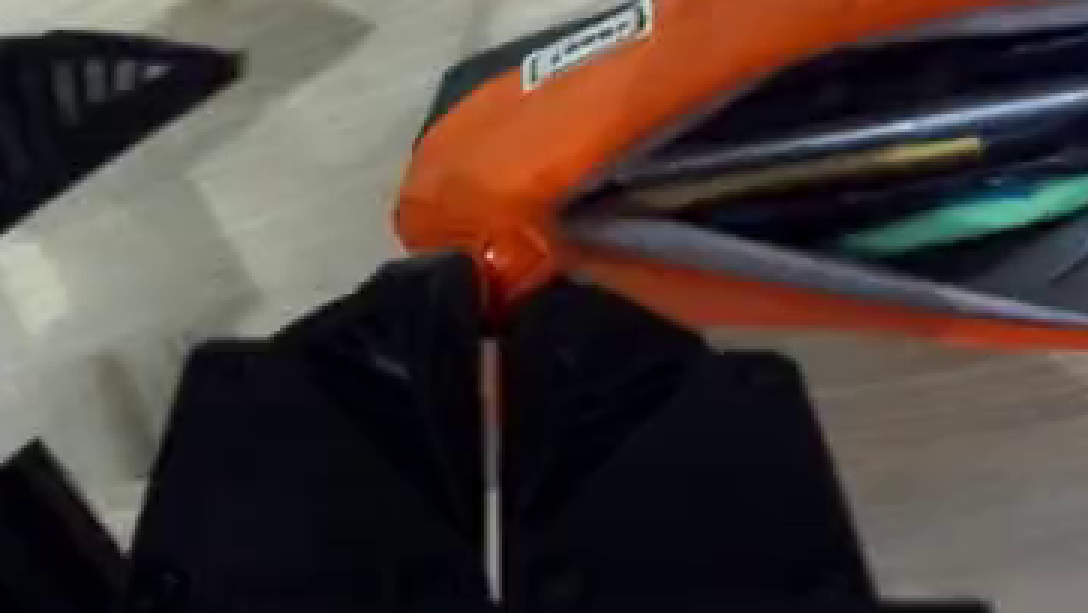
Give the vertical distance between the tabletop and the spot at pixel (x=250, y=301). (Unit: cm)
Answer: Measured up from the tabletop, the spot at pixel (x=250, y=301) is at 0.0 cm.
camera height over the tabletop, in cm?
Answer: The lens's height over the tabletop is 32.9 cm.
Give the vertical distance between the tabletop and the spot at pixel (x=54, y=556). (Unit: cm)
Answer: Relative to the tabletop, the height of the spot at pixel (x=54, y=556) is 13.4 cm.
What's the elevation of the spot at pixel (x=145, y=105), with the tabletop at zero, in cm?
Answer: Relative to the tabletop, the height of the spot at pixel (x=145, y=105) is 10.4 cm.
